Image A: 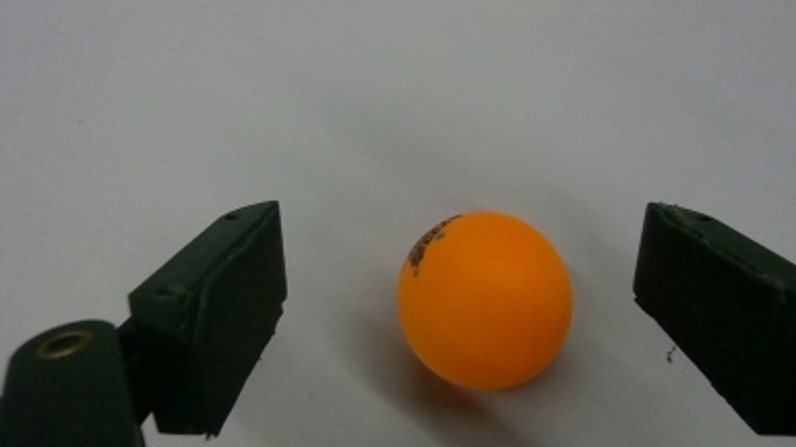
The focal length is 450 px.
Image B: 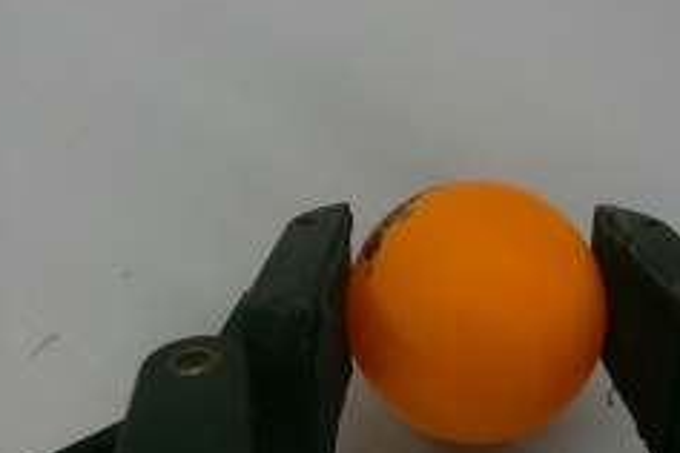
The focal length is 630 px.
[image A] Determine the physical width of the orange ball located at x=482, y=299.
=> 3.7cm
